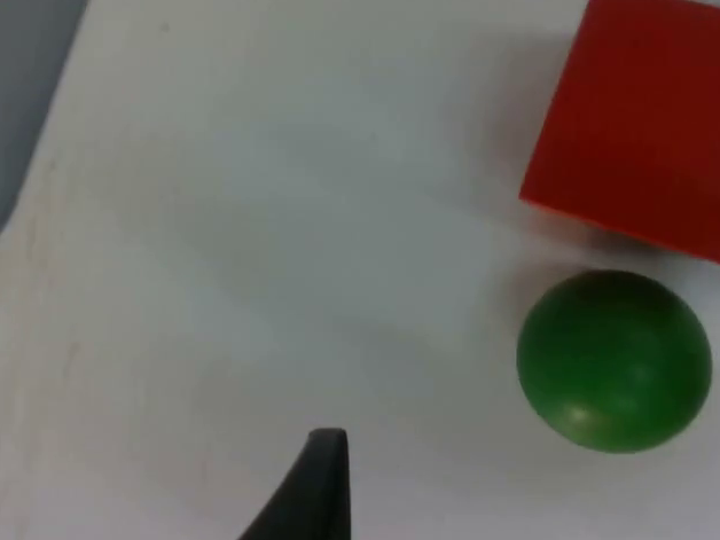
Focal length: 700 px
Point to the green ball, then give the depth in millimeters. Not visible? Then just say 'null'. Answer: (613, 361), 159 millimeters
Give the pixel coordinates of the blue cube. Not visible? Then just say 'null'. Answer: null
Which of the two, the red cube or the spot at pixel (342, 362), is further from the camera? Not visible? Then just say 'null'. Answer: The spot at pixel (342, 362).
